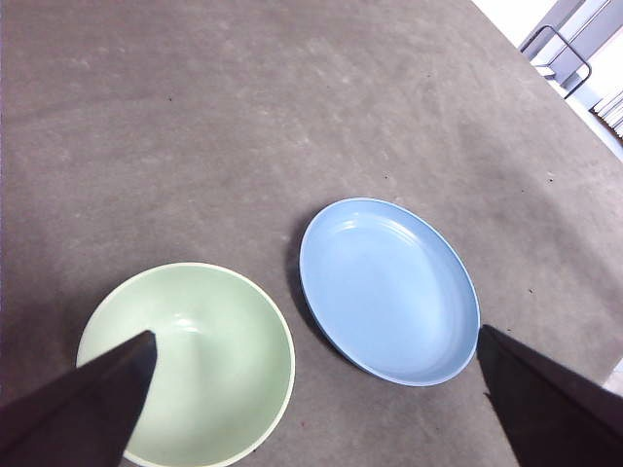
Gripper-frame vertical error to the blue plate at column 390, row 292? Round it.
The gripper should go 14cm down.
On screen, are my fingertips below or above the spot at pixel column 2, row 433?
The fingertips appear above the spot at pixel column 2, row 433 in the photo.
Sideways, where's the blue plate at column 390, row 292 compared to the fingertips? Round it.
About 7cm right, I think.
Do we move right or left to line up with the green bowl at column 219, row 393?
Left, judging by the image.
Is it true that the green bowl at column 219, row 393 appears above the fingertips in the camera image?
No.
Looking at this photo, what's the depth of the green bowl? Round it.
33cm.
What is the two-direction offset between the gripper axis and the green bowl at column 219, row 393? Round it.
The gripper should go 8cm left and 16cm down.
